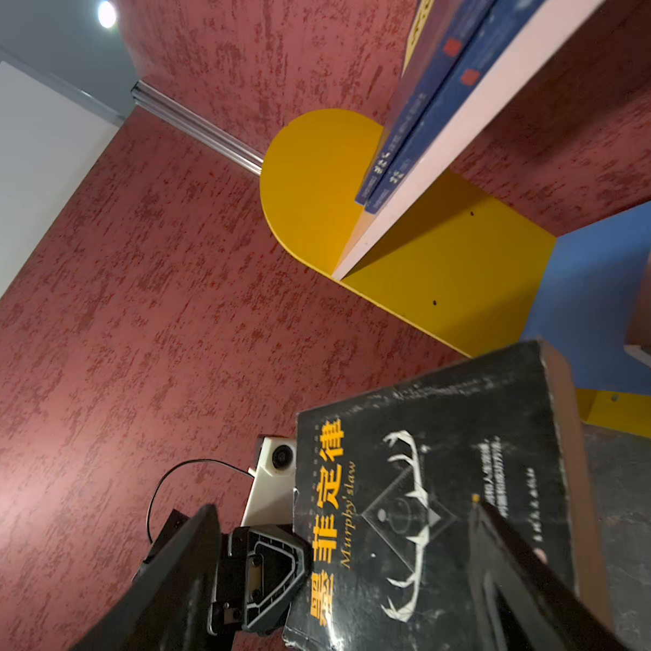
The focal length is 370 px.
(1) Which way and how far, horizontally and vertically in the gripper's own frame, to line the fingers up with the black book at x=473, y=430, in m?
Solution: Shift 0.066 m to the right and 0.040 m down.
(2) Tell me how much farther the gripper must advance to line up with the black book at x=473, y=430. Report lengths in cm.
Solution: Looks like 7.8 cm.
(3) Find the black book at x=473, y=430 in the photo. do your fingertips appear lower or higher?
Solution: The fingertips are lower in the photo.
